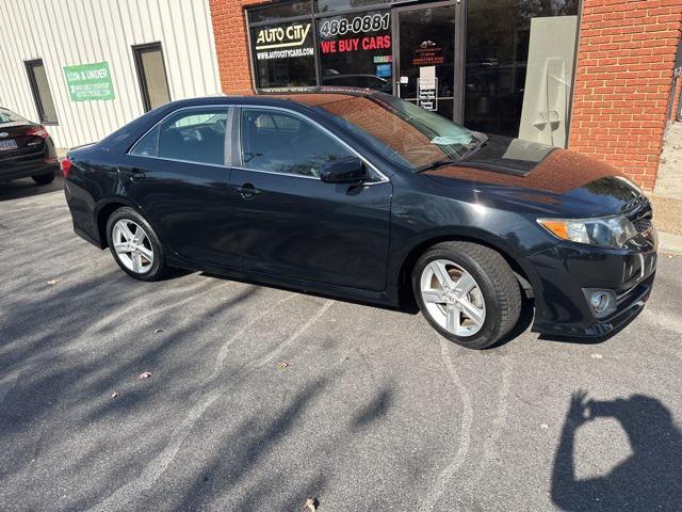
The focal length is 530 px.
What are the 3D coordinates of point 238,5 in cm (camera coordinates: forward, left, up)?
(916, 179, 435)

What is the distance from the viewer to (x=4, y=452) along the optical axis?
9.09ft

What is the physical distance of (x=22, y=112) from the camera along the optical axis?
47.7ft

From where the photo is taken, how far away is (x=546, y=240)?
2.96 metres

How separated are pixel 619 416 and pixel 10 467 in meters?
3.13

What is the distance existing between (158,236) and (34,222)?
152 inches

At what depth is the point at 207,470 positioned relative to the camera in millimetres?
2545

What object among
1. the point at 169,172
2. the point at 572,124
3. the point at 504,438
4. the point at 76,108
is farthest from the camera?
the point at 76,108

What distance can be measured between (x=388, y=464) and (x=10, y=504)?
1.76 meters

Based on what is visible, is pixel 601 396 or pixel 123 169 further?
pixel 123 169

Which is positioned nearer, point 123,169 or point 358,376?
point 358,376

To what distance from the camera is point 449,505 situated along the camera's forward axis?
7.41ft

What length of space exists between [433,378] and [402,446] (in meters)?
0.63

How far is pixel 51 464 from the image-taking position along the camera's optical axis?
8.73 feet

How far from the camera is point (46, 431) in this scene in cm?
292

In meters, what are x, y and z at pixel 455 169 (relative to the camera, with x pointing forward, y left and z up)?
(3.48, -0.76, 0.57)

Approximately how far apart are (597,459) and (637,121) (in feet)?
16.9

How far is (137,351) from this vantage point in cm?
370

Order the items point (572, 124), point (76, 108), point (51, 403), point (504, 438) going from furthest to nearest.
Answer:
point (76, 108)
point (572, 124)
point (51, 403)
point (504, 438)

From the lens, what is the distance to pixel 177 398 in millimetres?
3123

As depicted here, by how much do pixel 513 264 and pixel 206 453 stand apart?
205 cm

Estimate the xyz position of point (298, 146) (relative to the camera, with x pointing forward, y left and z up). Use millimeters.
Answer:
(3773, 302, 784)
